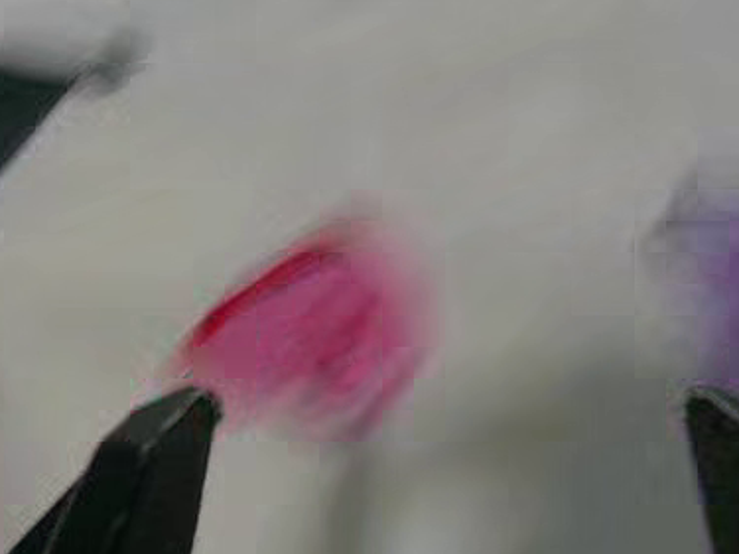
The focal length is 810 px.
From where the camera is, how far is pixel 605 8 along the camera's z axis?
0.25 metres

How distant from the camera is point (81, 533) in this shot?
0.08 metres

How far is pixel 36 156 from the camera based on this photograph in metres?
0.31

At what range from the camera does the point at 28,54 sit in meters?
0.33

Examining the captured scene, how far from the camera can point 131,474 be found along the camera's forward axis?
0.08 m

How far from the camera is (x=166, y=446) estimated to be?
0.287 feet

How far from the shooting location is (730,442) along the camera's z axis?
0.319 feet
